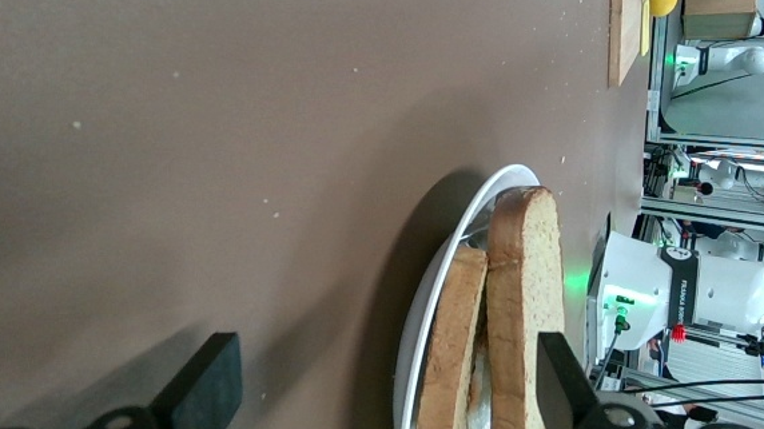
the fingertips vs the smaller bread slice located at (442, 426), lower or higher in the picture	higher
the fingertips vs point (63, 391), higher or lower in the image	higher
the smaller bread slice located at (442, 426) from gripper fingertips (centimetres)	9
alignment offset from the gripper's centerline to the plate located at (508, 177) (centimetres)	right 6; up 3
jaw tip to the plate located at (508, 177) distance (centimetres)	15
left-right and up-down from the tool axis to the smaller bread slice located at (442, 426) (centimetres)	right 2; down 7
